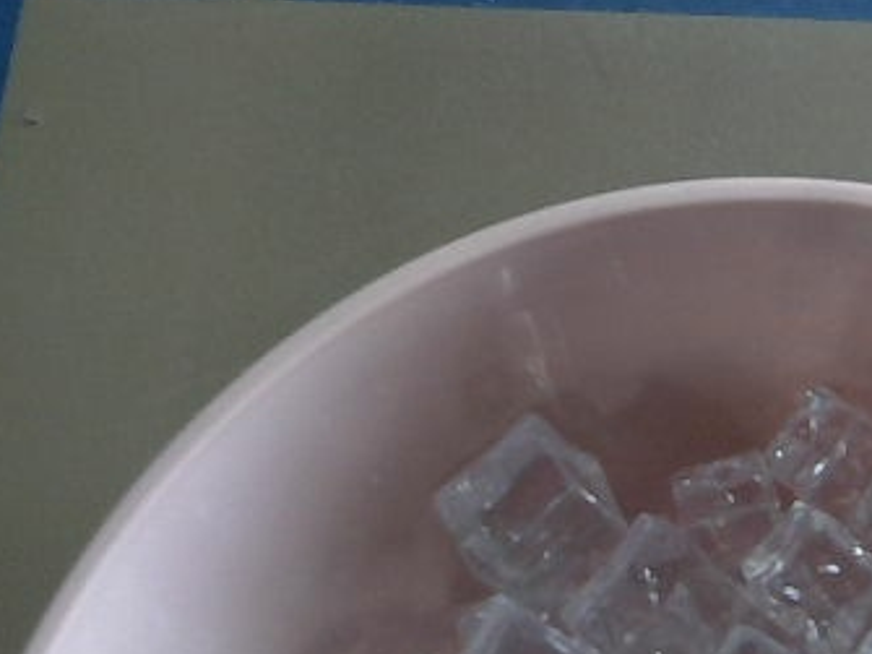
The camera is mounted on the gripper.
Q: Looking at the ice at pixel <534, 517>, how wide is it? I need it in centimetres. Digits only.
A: 2.8
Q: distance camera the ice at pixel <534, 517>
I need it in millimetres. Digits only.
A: 211
